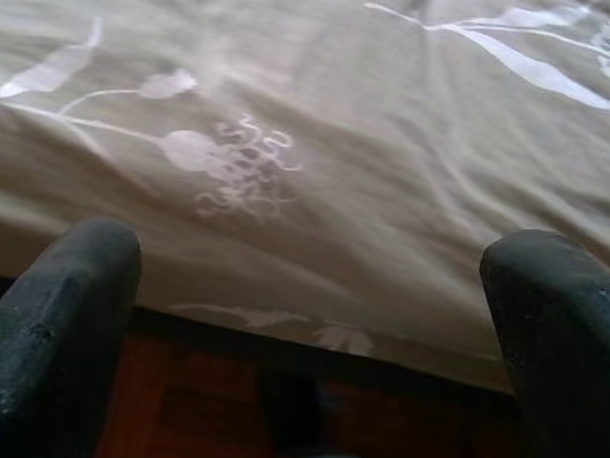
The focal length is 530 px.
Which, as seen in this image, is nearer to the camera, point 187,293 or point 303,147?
point 303,147

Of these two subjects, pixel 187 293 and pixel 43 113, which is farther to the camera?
pixel 187 293

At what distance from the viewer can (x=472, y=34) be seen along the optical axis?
0.310 m

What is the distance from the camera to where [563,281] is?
0.258 ft

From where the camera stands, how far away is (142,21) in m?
0.292

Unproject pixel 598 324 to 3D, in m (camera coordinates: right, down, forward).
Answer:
(0.038, 0.012, 0.070)

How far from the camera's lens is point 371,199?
0.285 metres

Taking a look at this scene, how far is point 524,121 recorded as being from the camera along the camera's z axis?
0.975 ft

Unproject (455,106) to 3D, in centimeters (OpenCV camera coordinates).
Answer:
(8.4, -6.9, 29.7)

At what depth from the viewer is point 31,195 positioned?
0.931ft

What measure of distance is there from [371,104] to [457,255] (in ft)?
0.312

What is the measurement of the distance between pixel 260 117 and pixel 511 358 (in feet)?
0.708

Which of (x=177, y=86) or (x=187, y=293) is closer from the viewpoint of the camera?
(x=177, y=86)

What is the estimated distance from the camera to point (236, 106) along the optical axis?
28.4cm

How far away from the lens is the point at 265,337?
0.388m

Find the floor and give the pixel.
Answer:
[195,456]

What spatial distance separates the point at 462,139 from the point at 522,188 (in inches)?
1.62

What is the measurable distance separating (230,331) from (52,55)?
0.218 meters
